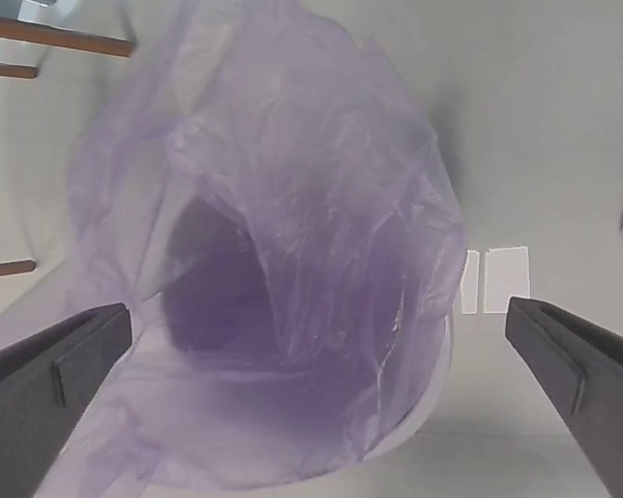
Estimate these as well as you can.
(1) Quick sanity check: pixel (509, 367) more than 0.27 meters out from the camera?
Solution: Yes.
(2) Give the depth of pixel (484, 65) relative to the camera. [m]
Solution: The camera is 0.383 meters from pixel (484, 65).
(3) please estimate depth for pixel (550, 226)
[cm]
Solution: Estimated at 40.3 centimeters.
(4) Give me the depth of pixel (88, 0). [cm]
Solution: 62.3 centimeters or so.
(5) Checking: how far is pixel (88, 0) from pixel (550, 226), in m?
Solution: My estimate is 0.851 meters.
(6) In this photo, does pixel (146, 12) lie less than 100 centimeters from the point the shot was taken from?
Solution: Yes.
